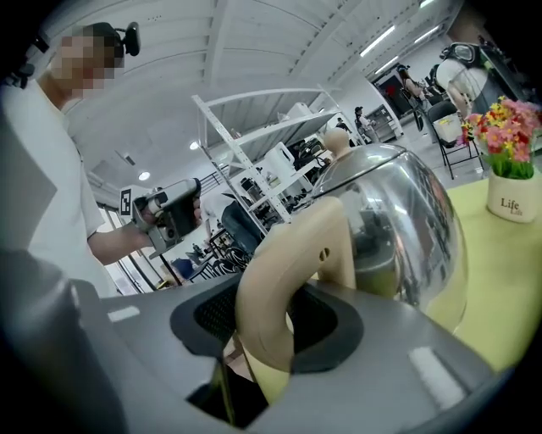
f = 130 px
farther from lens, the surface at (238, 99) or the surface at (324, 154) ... surface at (324, 154)
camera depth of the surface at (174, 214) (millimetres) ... 230
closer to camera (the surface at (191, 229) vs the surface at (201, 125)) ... surface at (191, 229)
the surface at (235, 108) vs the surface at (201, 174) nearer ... surface at (235, 108)
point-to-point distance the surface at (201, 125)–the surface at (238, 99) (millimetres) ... 411
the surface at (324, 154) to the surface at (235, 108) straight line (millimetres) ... 965
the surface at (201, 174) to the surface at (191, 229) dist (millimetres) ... 7598
